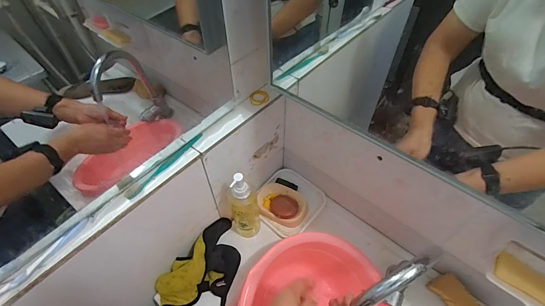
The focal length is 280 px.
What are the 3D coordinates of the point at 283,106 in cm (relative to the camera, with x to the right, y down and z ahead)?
(2.6, -10.8, 66.3)

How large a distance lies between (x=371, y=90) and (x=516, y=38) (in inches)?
20.28

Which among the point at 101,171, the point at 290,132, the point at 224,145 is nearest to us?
the point at 224,145

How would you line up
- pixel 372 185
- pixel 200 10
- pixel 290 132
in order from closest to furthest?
pixel 200 10
pixel 372 185
pixel 290 132

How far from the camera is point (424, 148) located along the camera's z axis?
63.0 cm

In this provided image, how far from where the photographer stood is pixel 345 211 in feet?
2.457

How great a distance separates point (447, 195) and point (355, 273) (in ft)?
0.966

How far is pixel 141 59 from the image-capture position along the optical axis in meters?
0.879

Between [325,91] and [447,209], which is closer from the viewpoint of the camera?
[447,209]

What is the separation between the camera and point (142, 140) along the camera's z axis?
37.60 inches

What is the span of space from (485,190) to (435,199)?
4.61 inches

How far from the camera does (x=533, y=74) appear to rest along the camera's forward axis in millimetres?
554

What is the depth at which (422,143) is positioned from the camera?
629 millimetres

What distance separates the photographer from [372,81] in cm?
103.4

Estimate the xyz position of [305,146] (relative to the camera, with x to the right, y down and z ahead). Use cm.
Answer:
(8.4, -1.7, 71.1)

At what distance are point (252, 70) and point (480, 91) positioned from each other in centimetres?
55.5

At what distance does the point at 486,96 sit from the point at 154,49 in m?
0.924

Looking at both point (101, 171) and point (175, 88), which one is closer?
point (101, 171)

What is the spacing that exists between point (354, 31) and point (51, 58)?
1350 millimetres

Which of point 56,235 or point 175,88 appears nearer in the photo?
point 56,235

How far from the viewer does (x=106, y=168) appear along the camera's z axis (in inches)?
35.17

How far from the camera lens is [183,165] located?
0.511m

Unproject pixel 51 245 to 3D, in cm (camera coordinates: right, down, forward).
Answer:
(-31.6, 13.3, 40.7)
